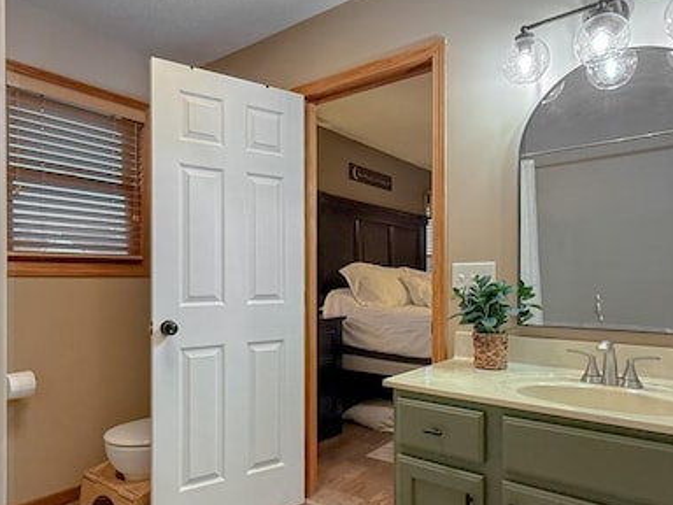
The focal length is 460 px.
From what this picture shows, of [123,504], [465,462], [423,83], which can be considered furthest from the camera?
[423,83]

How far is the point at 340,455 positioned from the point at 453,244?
1.81m

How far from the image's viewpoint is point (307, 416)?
2427 mm

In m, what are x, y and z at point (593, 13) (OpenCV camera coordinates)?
(0.85, -0.78, 1.55)

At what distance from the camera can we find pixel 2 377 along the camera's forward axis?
0.64m

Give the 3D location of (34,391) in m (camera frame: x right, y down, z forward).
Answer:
(-1.42, 0.66, 2.19)

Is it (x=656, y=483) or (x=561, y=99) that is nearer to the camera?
(x=656, y=483)

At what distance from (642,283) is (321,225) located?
296 centimetres

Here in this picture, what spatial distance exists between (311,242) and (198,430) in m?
1.07

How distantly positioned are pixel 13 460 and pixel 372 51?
255 centimetres

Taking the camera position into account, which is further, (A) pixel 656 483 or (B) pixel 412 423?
(B) pixel 412 423

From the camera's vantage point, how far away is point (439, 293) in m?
1.87

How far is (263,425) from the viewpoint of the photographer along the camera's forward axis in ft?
7.35

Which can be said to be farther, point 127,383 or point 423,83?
point 423,83

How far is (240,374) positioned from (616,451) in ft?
5.29

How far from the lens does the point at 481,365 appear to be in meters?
1.59

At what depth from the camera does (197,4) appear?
94.3 inches

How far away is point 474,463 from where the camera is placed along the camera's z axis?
4.03 feet

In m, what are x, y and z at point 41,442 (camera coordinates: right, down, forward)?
(-1.45, 0.94, 2.27)

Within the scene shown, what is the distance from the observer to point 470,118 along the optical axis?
6.11ft

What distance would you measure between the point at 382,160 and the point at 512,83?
332 cm

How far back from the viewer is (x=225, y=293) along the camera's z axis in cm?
217

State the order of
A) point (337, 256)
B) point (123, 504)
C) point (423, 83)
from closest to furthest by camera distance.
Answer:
point (123, 504)
point (423, 83)
point (337, 256)
